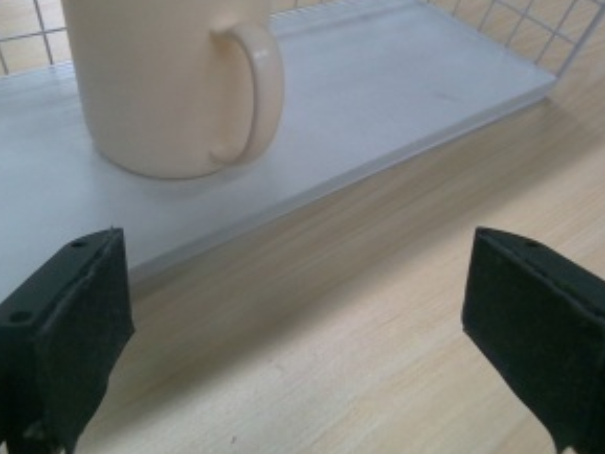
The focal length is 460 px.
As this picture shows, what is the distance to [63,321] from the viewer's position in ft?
0.218

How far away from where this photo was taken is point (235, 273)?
198 millimetres

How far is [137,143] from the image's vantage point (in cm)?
18.1

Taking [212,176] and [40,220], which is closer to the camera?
[40,220]

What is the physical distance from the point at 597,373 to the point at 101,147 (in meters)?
0.190

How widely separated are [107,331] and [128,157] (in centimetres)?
12.4

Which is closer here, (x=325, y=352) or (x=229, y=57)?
(x=229, y=57)

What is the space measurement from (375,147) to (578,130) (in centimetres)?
16.4

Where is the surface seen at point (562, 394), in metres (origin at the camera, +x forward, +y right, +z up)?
(0.077, 0.041, -0.027)

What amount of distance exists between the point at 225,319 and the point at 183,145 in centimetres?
7.3

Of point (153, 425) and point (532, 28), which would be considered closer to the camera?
point (153, 425)

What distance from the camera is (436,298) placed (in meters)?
0.210

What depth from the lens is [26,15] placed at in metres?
0.301

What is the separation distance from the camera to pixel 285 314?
190 millimetres

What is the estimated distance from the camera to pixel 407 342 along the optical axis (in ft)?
0.633

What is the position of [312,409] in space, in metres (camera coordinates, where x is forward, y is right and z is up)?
(0.167, 0.003, -0.066)

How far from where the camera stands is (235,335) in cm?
17.9

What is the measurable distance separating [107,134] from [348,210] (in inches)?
4.76

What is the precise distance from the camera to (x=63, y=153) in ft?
0.662

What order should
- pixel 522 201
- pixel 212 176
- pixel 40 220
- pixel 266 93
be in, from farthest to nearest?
pixel 522 201, pixel 212 176, pixel 40 220, pixel 266 93

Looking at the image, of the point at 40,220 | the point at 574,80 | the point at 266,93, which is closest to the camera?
the point at 266,93

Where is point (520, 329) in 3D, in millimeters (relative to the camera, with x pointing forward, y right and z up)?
(86, 39, -18)

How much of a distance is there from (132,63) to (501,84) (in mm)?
250
